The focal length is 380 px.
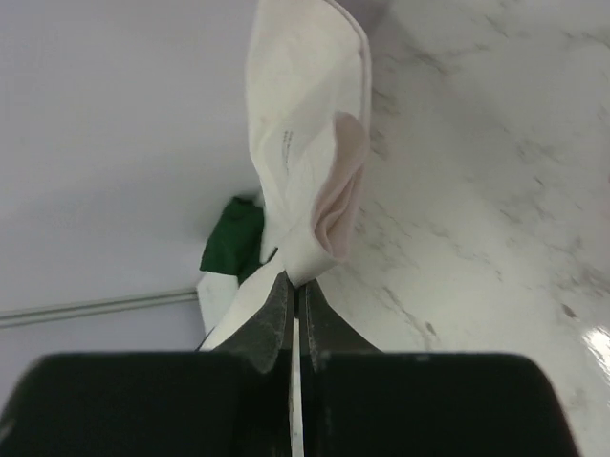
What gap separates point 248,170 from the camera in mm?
608

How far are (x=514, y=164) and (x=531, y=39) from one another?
9.5 cm

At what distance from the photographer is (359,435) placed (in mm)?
30

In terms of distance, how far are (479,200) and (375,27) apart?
0.774 ft

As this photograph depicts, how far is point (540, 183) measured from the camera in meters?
0.28

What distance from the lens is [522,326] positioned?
0.974 ft

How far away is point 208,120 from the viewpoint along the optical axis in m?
0.48

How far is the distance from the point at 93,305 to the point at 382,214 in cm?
80.0

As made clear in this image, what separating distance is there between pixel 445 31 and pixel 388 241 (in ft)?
0.70

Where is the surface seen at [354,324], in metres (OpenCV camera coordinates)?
(0.062, 0.120, 0.469)

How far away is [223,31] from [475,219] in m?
0.30

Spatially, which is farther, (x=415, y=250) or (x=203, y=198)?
(x=203, y=198)

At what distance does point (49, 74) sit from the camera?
35.7 centimetres

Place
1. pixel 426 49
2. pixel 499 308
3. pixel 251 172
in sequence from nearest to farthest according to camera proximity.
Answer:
pixel 499 308 < pixel 426 49 < pixel 251 172

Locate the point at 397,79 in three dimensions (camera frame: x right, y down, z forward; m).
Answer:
(0.098, -0.158, 0.396)

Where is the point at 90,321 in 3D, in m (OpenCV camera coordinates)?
(-0.517, 0.224, 0.890)

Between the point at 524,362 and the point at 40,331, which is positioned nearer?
the point at 524,362

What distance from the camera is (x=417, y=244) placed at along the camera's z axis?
383mm

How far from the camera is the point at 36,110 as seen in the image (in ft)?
1.27

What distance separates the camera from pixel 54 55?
343 mm

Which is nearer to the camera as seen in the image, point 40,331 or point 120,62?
point 120,62

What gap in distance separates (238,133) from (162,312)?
2.135ft

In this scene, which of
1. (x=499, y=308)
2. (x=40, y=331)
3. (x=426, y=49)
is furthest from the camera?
(x=40, y=331)
